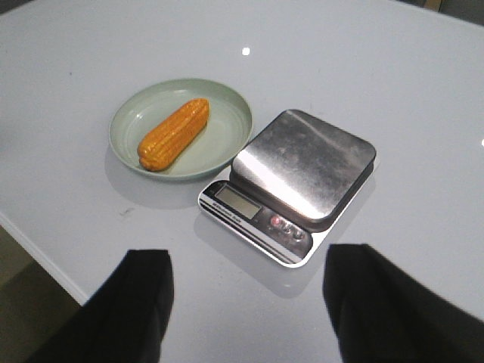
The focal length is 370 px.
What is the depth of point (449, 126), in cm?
53.6
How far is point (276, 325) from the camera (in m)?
0.358
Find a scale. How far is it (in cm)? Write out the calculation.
Pixel: (286, 188)
Edge pixels: (244, 147), (340, 215)
Apparent size = √((340 − 244)² + (215 − 147)²) = 118 px
Actual size ≈ 13.9 cm
Depth = focal length × actual size / apparent size = 370 × 13.9 / 118 = 43.6 cm
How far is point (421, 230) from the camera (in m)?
0.424
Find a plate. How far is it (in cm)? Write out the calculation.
Pixel: (228, 131)
Edge pixels: (110, 129), (252, 129)
Apparent size = 252 − 110 = 142 px
Actual size ≈ 19.3 cm
Depth = focal length × actual size / apparent size = 370 × 19.3 / 142 = 50.3 cm
